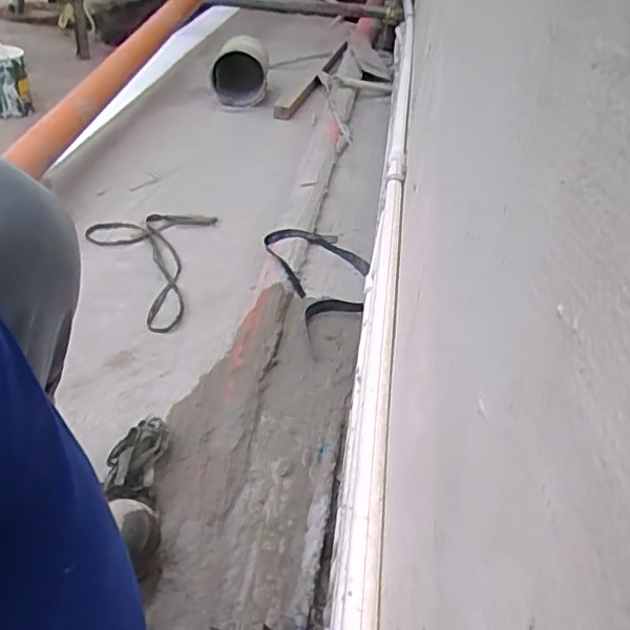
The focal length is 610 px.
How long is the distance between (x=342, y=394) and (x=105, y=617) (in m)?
0.653

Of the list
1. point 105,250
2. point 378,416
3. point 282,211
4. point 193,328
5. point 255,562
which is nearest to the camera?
point 378,416

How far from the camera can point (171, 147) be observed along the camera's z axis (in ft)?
5.181

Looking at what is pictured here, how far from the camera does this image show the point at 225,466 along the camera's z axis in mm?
819

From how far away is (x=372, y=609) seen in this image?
1.413ft

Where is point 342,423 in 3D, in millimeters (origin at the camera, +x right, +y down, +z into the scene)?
(41, 159, 892)

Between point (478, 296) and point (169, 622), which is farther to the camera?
point (478, 296)

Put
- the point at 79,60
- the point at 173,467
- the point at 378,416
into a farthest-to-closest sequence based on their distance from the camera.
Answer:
the point at 79,60
the point at 173,467
the point at 378,416

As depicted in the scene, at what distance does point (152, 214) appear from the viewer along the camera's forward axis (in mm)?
1265

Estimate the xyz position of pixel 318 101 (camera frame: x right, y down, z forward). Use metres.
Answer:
(0.010, -0.601, 1.711)

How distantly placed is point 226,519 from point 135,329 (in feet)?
1.305

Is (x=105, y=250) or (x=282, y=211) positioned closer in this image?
(x=105, y=250)

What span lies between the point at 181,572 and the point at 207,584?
35 millimetres

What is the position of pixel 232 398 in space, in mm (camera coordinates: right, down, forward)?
(-124, 125, 914)

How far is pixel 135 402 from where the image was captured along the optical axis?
0.915 m

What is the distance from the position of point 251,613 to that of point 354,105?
147.3cm

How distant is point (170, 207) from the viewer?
1365 millimetres

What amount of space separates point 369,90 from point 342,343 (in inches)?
42.29

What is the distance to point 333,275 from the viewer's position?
46.75 inches

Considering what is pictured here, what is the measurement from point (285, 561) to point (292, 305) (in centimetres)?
48.1

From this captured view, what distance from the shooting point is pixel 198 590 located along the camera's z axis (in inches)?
27.16

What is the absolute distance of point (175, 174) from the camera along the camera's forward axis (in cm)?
147.6

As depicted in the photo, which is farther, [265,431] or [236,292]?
[236,292]
